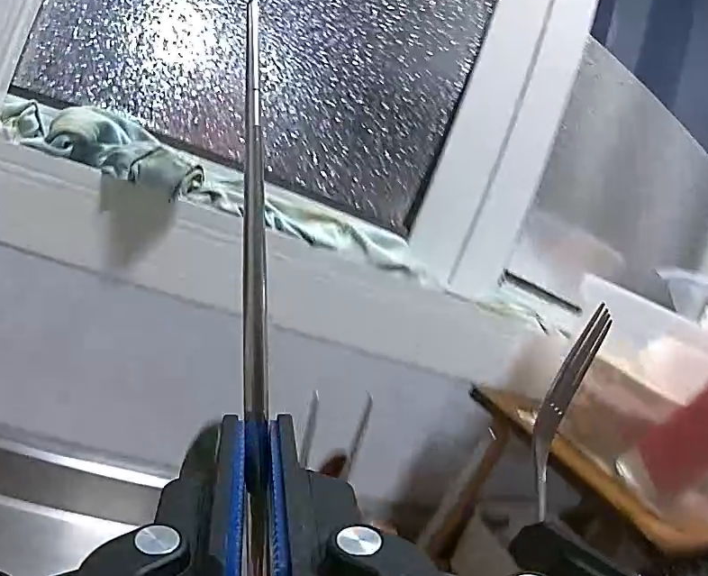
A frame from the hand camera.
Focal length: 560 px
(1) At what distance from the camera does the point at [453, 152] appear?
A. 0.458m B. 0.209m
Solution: A
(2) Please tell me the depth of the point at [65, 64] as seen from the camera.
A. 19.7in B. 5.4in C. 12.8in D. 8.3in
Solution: C
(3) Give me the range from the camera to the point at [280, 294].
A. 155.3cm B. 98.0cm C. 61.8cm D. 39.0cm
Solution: D
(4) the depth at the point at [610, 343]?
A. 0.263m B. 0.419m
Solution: B
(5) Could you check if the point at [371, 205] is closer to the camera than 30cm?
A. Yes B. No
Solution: B
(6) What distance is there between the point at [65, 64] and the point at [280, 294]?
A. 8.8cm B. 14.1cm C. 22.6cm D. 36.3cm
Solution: C
